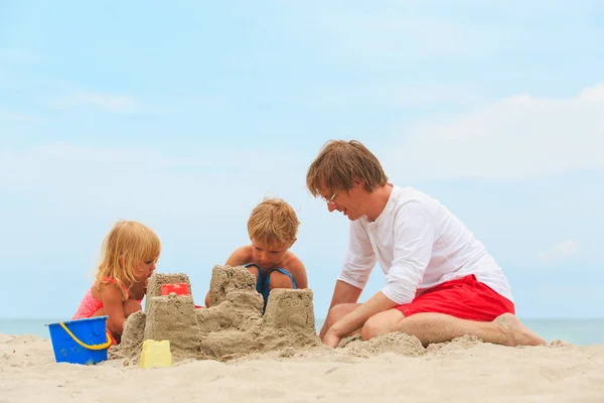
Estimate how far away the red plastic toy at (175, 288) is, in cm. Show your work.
Edges: (160, 289), (189, 289)
True span: about 18.0 cm
Apparent span = 189 - 160 = 29 px
Focal length: about 690 px
Depth = focal length * true span / apparent span = 690 * 18.0 / 29 = 428.3 cm
